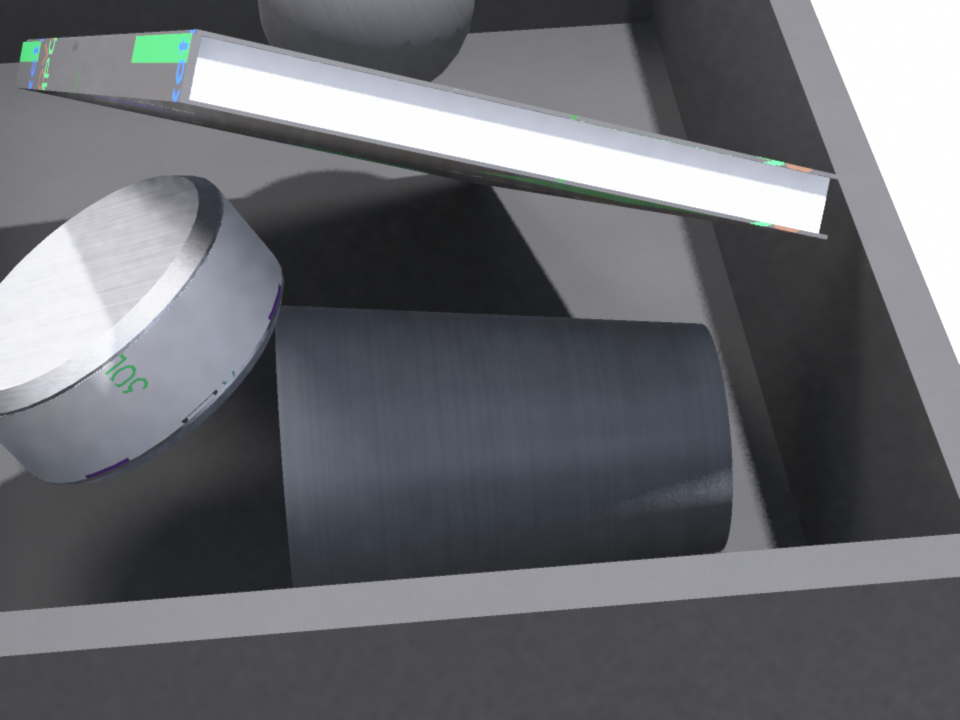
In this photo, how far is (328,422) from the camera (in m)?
0.492

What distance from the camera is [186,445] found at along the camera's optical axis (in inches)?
23.69

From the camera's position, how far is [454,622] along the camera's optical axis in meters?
0.399

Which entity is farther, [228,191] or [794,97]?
[228,191]

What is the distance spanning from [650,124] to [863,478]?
25.1 centimetres

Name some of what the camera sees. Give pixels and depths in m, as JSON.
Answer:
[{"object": "cup", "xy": [496, 442], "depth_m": 0.498}]

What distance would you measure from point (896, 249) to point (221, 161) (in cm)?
29.9

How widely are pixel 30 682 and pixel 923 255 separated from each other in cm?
37.3

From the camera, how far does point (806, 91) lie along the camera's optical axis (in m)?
0.531

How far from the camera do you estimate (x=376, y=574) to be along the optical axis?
0.501 meters

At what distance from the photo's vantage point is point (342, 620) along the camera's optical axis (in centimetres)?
39.8

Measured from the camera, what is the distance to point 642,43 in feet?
2.490

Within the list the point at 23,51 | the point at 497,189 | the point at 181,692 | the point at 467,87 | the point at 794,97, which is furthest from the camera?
the point at 467,87

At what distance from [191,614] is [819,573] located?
0.127 m

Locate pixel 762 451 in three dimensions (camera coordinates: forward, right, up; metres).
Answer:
(0.597, 0.084, -0.027)

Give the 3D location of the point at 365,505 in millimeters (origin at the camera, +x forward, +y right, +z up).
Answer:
(492, -28, -36)

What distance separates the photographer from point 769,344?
0.600 metres
